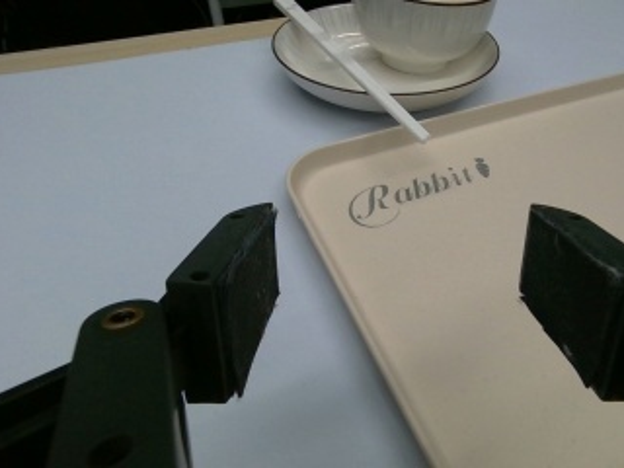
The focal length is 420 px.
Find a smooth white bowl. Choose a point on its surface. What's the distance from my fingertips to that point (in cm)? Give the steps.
Where the fingertips would meet: pixel (412, 241), depth: about 11.2 cm
Smooth white bowl: pixel (424, 34), depth: about 30.3 cm
Ahead = object depth - fingertip depth = 30.3 - 11.2 = 19.1 cm
Right of the fingertips: about 2.6 cm
Down from the fingertips: about -14.6 cm
Total distance = sqrt(ahead^2 + right^2 + down^2) = sqrt(19.1^2 + 2.6^2 + (-14.6)^2) = 24.2 cm
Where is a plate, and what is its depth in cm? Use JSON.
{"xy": [324, 71], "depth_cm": 35.3}
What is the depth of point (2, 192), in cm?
24.8
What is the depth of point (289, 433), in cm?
16.2
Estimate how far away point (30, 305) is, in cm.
19.6
